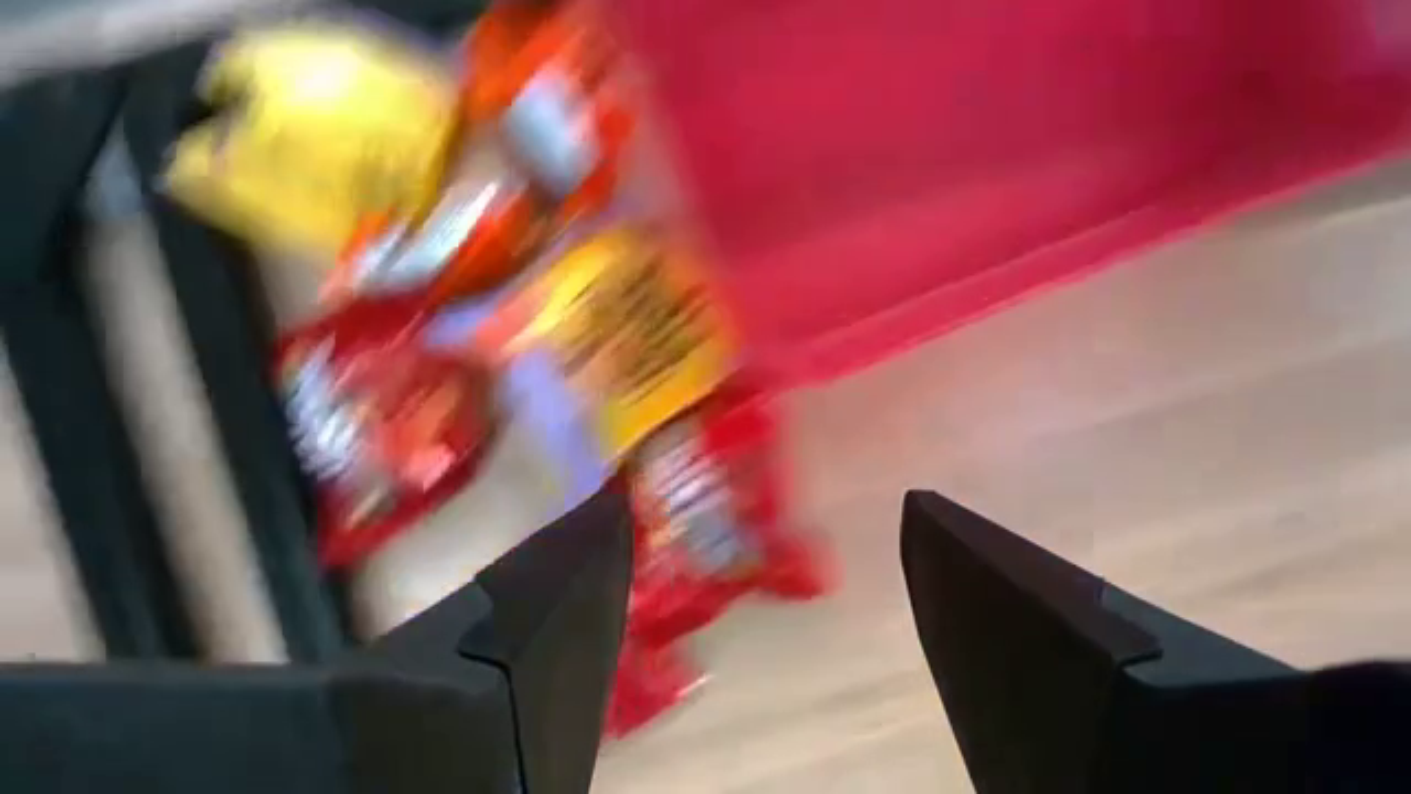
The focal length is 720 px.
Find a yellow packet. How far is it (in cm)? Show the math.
Location: (320, 153)
Edges: (226, 110), (441, 176)
Size in the image = √((441 - 226)² + (176 - 110)²) = 225 px
True size ≈ 6.1 cm
Depth = focal length · true size / size in the image = 720 · 6.1 / 225 = 19.5 cm
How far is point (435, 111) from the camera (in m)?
0.207
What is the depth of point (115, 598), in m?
0.219
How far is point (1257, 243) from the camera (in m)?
0.224
